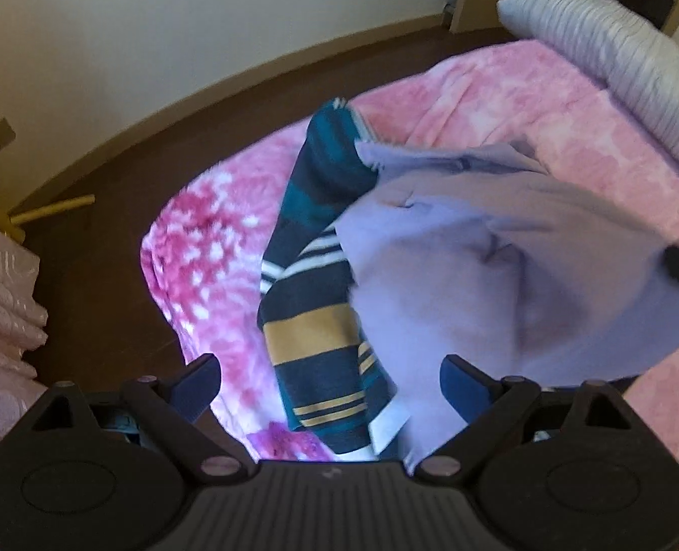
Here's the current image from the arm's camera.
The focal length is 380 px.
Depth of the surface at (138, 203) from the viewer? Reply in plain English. From the lens, the surface at (138, 203) is about 1.016 metres away.
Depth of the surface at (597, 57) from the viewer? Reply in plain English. From the lens, the surface at (597, 57) is about 0.502 metres away.
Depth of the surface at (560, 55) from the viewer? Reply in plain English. From the lens, the surface at (560, 55) is about 0.562 metres away.
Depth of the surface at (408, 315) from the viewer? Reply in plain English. From the lens, the surface at (408, 315) is about 0.225 metres away.
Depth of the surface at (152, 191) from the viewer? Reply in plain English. From the lens, the surface at (152, 191) is about 1.038 metres away.
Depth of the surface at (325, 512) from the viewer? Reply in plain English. From the lens, the surface at (325, 512) is about 0.050 metres away.
